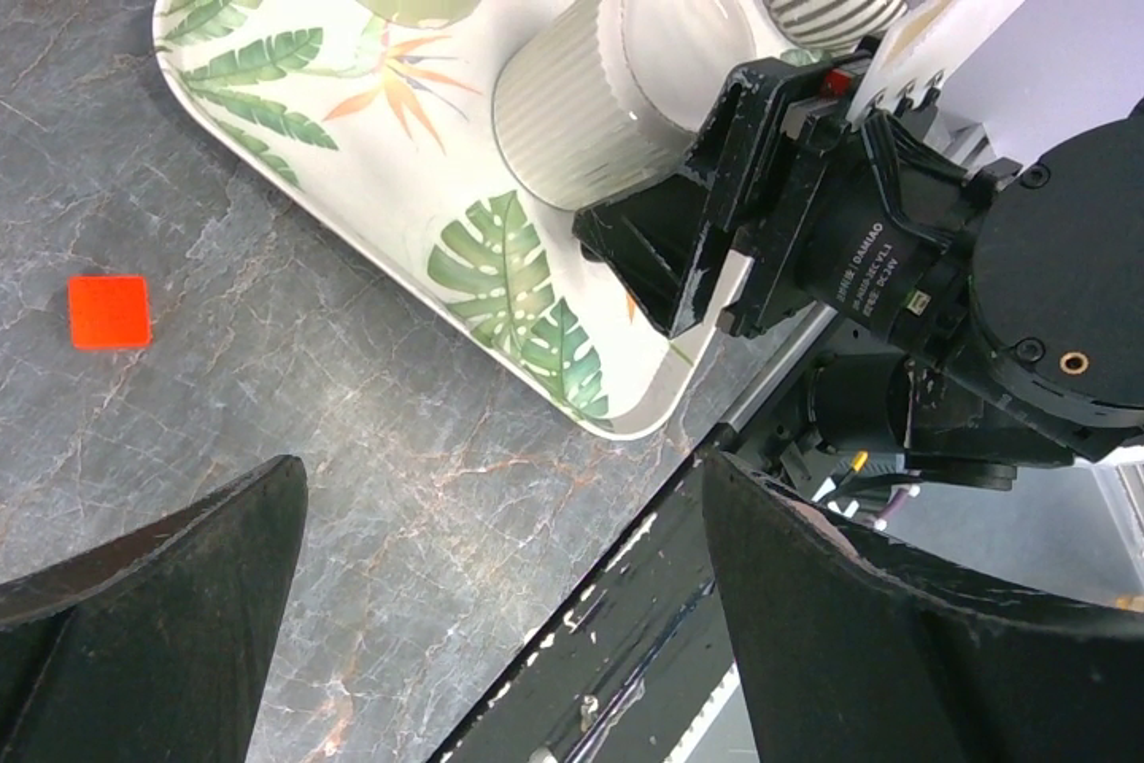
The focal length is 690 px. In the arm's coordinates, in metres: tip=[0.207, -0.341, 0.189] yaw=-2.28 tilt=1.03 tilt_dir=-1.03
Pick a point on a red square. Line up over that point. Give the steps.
Red square: at (108, 298)
Going straight down, the gripper lands at: (318, 450)
Error right in the picture: about -0.081 m
Error up in the picture: about 0.058 m
Picture right, in the arm's axes = (cos(yaw), sin(yaw)) = (cos(-2.28), sin(-2.28)) = (-0.651, -0.759)
Picture up, in the arm's axes = (-sin(yaw), cos(yaw)) = (0.759, -0.651)
Move = error right * picture right + error up * picture up = -0.081 * (-0.651, -0.759) + 0.058 * (0.759, -0.651) = (0.097, 0.024) m
Target = tip + move = (0.207, -0.341) + (0.097, 0.024) = (0.304, -0.317) m
Length of the move = sqrt(0.097^2 + 0.024^2) = 0.100 m
Lined up before moving (within 0.02 m)? 0.100 >= 0.02, so no
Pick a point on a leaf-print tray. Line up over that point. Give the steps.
Leaf-print tray: at (342, 94)
Going straight down, the gripper lands at: (318, 450)
Error right in the picture: about 0.007 m
Error up in the picture: about 0.161 m
Picture right, in the arm's axes = (cos(yaw), sin(yaw)) = (cos(-2.28), sin(-2.28)) = (-0.651, -0.759)
Picture up, in the arm's axes = (-sin(yaw), cos(yaw)) = (0.759, -0.651)
Move = error right * picture right + error up * picture up = 0.007 * (-0.651, -0.759) + 0.161 * (0.759, -0.651) = (0.118, -0.110) m
Target = tip + move = (0.207, -0.341) + (0.118, -0.110) = (0.325, -0.451) m
Length of the move = sqrt(0.118^2 + (-0.110)^2) = 0.161 m
Lined up before moving (within 0.02 m)? 0.161 >= 0.02, so no
